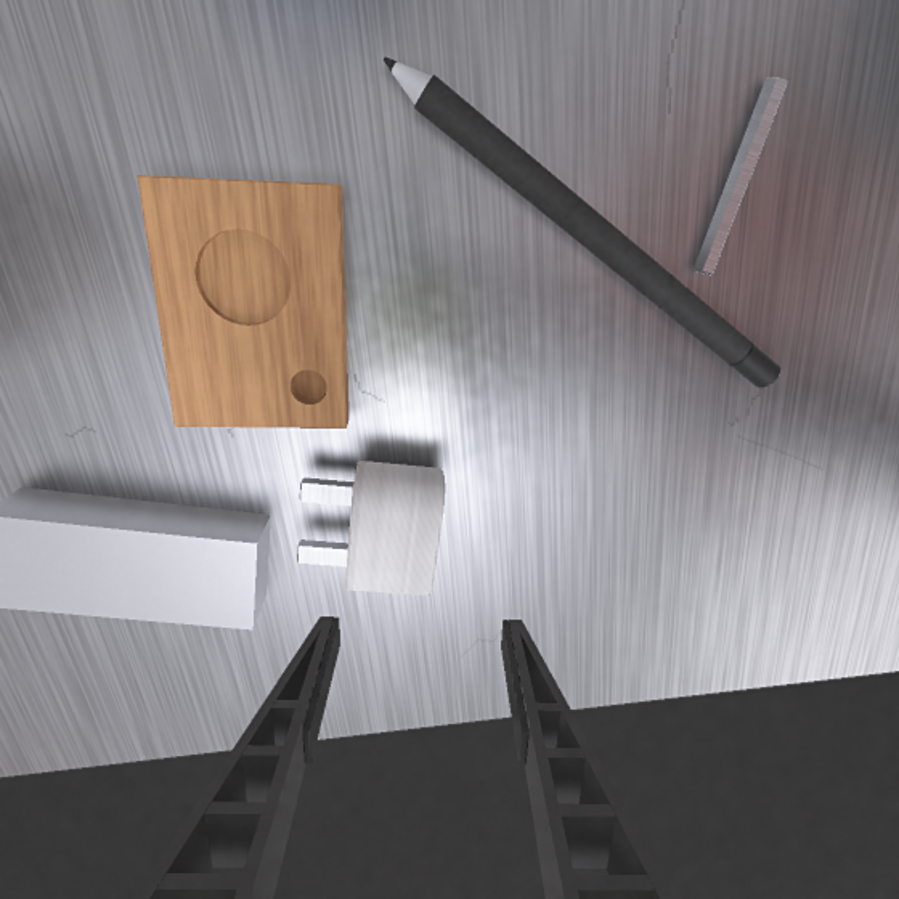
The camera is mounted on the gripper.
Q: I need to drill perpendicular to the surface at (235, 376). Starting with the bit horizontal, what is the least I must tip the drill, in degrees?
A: 90
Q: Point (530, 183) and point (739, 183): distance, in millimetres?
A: 59
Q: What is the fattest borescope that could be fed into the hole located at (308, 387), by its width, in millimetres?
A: 11
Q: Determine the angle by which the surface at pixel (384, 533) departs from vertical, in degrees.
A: 90
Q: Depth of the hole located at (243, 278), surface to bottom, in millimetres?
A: 3
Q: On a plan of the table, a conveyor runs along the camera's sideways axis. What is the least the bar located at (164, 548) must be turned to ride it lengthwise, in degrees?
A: 9
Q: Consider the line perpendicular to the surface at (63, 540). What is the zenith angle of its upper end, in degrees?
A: 0
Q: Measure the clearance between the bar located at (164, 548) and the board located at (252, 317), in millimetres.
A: 31
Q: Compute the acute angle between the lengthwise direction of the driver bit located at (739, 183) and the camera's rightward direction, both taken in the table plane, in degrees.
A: 76
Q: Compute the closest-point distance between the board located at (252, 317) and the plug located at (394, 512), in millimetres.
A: 12
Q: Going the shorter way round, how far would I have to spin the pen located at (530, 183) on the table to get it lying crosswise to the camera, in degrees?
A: 35
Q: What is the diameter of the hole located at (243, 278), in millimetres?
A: 25
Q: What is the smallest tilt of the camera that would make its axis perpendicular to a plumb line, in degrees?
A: 68
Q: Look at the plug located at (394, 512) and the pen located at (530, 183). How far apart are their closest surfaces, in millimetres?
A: 77
